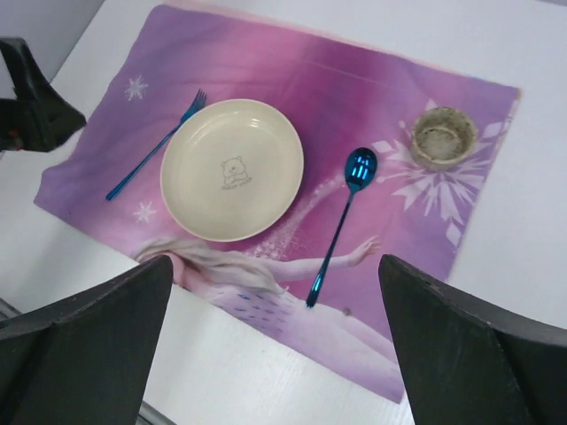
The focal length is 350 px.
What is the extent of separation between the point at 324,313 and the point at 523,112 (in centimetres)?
35.0

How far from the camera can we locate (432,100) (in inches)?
17.80

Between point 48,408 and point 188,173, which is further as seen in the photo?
point 188,173

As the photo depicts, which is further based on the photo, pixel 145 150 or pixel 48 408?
pixel 145 150

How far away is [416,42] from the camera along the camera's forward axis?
47.9 cm

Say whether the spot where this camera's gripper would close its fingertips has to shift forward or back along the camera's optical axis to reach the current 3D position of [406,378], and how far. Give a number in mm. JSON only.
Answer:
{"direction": "back", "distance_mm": 29}

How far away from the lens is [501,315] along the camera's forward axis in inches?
3.35

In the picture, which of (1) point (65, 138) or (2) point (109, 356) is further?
(1) point (65, 138)

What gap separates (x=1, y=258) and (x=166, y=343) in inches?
12.12

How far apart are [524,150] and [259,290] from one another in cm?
36.4

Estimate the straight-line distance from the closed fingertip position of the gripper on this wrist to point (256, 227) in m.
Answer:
0.302

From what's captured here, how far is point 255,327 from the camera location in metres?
0.420

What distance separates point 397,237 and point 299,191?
0.136 meters

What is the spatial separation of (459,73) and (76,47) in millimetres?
629

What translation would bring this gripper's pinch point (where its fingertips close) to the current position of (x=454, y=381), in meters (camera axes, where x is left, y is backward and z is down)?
(-0.047, 0.062, 0.022)

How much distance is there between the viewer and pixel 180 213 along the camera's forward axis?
1.554 feet

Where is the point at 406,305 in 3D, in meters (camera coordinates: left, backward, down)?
(-0.042, -0.120, 0.031)

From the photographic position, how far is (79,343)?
81 millimetres

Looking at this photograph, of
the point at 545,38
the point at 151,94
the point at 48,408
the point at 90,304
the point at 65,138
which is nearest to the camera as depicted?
the point at 48,408

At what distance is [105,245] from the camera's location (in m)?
0.491

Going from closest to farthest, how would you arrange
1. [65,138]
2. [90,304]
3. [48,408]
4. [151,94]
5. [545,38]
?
[48,408] → [90,304] → [65,138] → [545,38] → [151,94]

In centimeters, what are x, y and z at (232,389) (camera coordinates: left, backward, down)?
(6.1, -41.1, 20.7)

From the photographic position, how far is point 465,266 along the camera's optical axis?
0.395m

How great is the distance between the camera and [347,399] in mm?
384

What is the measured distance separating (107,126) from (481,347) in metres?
0.593

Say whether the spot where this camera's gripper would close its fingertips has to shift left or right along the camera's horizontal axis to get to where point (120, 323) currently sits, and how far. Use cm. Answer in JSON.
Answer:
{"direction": "left", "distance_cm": 4.4}

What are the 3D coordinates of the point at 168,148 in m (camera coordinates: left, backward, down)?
(0.160, -0.483, -0.094)
